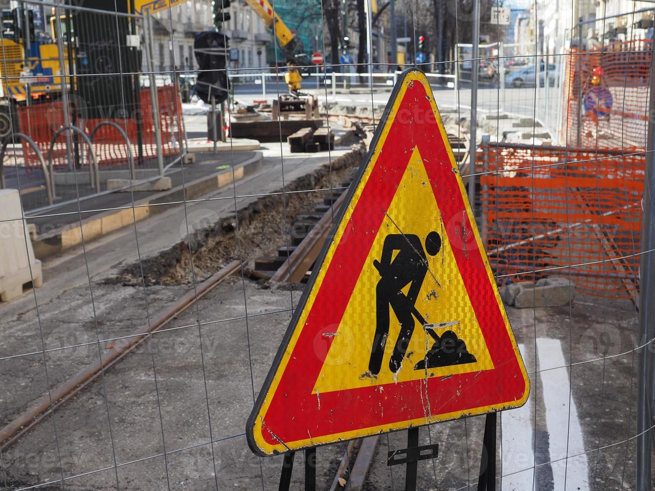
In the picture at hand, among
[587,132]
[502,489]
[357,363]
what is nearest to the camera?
[357,363]

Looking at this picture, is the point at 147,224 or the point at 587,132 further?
the point at 587,132

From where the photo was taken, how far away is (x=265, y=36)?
53812 mm

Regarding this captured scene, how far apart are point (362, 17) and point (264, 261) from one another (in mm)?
28705

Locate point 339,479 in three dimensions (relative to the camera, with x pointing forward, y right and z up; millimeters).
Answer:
(3410, 58, -1167)

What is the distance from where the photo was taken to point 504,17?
18.8 meters

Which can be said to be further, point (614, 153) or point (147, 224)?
point (147, 224)

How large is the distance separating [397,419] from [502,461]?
184 cm

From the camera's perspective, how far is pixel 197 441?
3.93 m

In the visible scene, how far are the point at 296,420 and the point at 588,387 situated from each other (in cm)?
321

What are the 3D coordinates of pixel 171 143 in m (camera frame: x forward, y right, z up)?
(14.11, -3.23, 2.11)

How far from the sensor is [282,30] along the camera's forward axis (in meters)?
21.3

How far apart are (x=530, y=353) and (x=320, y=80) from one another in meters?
29.1

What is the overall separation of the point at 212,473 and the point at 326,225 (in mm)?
5891

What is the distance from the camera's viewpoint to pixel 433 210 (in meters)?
2.16

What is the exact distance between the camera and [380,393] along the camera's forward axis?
6.81 feet

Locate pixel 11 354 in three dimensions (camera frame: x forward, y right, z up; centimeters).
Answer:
(521, -241, -83)

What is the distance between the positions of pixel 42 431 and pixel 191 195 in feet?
23.1

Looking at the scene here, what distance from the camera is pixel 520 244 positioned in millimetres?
7633

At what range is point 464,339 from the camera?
2.20 meters

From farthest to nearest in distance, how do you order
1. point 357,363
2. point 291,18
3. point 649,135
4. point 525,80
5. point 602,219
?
1. point 291,18
2. point 525,80
3. point 602,219
4. point 649,135
5. point 357,363

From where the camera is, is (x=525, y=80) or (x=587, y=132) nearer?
(x=587, y=132)

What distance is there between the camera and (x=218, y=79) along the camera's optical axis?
55.4 ft
